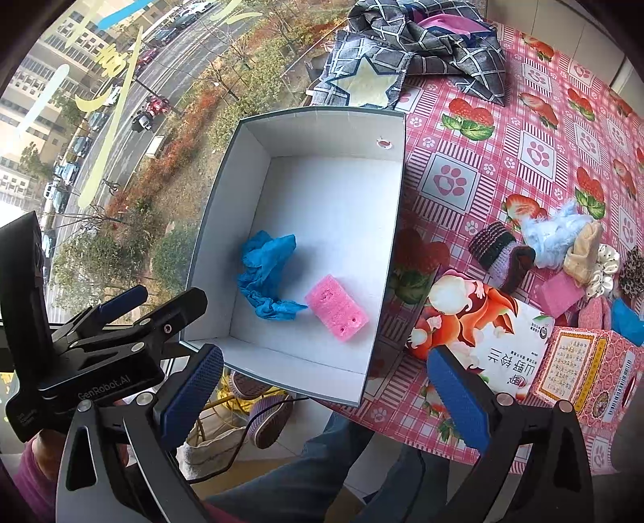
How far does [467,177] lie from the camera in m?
0.270

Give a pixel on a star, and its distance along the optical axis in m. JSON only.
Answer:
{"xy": [366, 84], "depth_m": 0.305}

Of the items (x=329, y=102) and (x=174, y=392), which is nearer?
(x=174, y=392)

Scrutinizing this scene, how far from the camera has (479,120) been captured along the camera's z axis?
0.267m

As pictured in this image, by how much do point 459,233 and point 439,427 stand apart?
23.5 cm

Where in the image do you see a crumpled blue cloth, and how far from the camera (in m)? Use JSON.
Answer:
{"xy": [268, 278], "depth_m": 0.287}

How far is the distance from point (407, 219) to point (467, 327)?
0.496ft

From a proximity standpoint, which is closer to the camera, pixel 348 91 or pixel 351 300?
pixel 351 300

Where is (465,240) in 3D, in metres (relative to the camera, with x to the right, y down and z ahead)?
(0.170, -0.042, 0.264)

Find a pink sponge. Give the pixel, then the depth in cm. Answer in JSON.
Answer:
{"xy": [336, 312], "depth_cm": 27.4}

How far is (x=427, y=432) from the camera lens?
0.229 m

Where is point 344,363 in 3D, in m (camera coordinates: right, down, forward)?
(0.023, 0.105, 0.282)

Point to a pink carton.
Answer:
[584, 370]

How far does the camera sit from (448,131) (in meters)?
0.281

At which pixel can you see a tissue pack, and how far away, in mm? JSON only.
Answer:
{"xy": [483, 334], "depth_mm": 190}

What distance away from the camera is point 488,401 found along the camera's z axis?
6.5 cm

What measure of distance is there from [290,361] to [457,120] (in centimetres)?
40.6

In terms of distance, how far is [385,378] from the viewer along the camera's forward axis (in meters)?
0.272

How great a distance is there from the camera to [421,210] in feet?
0.933

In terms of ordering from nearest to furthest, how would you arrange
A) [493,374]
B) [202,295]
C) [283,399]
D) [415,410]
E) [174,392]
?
[174,392], [202,295], [493,374], [415,410], [283,399]

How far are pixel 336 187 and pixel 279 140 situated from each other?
0.345 feet

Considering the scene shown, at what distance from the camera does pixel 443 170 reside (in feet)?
0.918

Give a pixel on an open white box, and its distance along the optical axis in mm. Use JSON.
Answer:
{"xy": [322, 117], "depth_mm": 245}
